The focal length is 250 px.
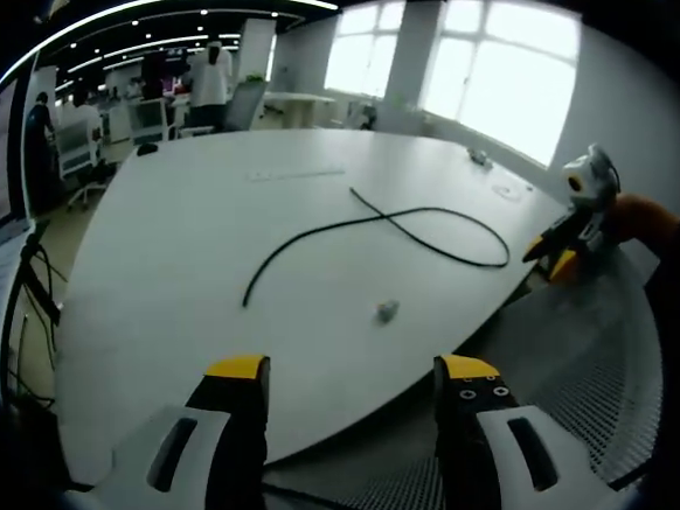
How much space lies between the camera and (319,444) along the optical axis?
0.617 ft

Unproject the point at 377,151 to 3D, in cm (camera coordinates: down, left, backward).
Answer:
(-46.8, -16.7, -103.5)

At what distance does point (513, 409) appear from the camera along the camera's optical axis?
5.4 centimetres

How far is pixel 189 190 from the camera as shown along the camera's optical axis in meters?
0.511

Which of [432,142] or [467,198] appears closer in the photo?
[467,198]

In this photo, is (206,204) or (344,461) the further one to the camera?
(206,204)

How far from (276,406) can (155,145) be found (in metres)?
1.013

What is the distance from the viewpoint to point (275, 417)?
0.660 ft

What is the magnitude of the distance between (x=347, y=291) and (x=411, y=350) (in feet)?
0.410

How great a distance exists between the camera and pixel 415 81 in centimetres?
230.6

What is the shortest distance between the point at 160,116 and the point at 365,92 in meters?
2.688

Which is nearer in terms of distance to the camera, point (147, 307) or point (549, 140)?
point (147, 307)

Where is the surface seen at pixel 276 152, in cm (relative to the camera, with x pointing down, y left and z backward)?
(-36.2, 22.9, -80.4)

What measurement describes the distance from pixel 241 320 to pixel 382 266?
0.793 ft

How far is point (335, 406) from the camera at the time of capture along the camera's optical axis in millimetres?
221

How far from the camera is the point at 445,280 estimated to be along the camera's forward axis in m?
0.409

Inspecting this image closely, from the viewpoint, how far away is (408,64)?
228.2 cm
